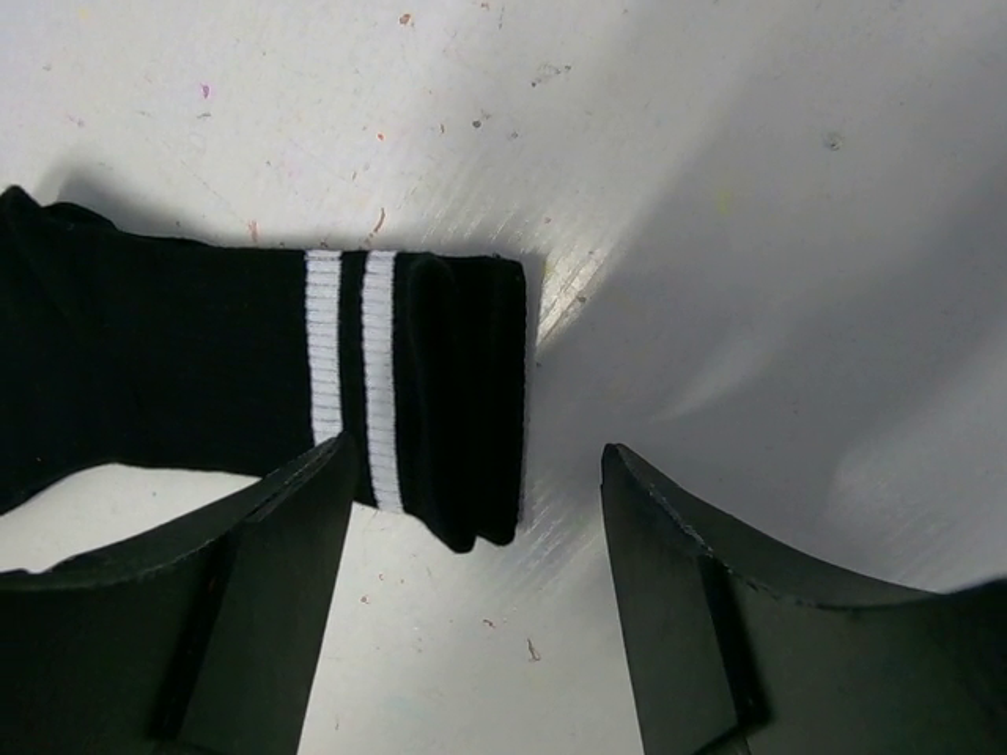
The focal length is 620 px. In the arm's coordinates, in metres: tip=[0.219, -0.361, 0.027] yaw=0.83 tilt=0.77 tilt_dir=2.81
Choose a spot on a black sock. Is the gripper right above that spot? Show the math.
Black sock: at (154, 353)
Going straight down, the gripper lands at: (486, 447)
Error right in the image ≈ -0.113 m
Error up in the image ≈ 0.017 m
Image right, in the arm's axes = (cos(yaw), sin(yaw)) = (cos(0.83), sin(0.83)) = (0.675, 0.738)
Image up, in the arm's axes = (-sin(yaw), cos(yaw)) = (-0.738, 0.675)
Move = error right * image right + error up * image up = -0.113 * (0.675, 0.738) + 0.017 * (-0.738, 0.675) = (-0.089, -0.072) m
Target = tip + move = (0.219, -0.361) + (-0.089, -0.072) = (0.130, -0.433) m
Length of the move = sqrt((-0.089)^2 + (-0.072)^2) = 0.114 m
Lined up (within 0.02 m)? 0.114 >= 0.02, so no
